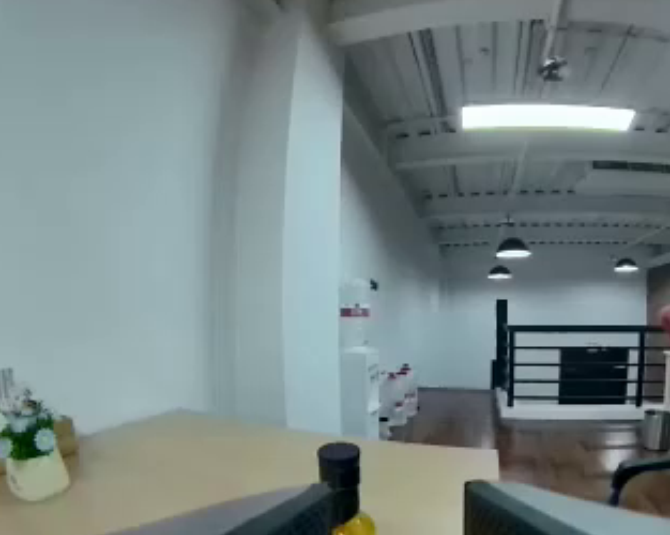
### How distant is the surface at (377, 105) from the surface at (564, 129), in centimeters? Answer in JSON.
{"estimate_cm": 180.5}

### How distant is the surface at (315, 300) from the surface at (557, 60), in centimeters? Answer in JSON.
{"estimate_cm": 179.3}

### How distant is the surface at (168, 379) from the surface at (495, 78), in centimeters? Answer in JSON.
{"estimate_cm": 290.0}

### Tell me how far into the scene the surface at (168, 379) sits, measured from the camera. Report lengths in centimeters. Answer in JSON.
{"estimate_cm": 99.3}

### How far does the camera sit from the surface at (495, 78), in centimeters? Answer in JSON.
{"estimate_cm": 225.3}

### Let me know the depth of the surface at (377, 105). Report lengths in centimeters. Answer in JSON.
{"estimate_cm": 284.1}

